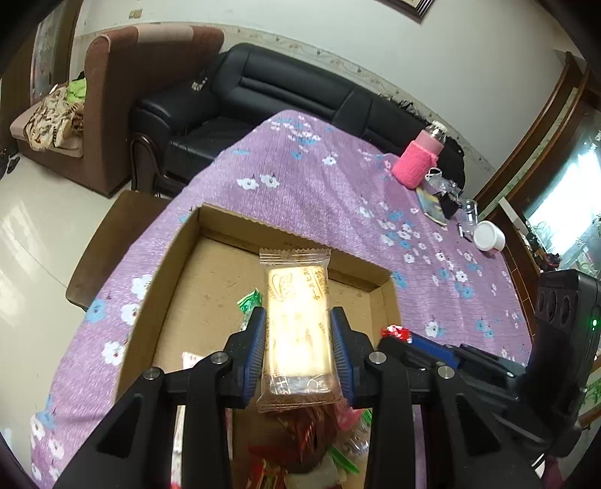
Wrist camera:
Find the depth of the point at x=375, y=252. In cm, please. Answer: 30.4 centimeters
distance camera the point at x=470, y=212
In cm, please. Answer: 52.0 centimeters
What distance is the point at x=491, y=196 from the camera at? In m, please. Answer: 1.262 meters
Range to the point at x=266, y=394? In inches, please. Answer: 3.6 inches
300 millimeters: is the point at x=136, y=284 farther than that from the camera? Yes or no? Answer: No
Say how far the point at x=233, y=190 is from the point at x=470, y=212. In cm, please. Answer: 62.9 centimeters
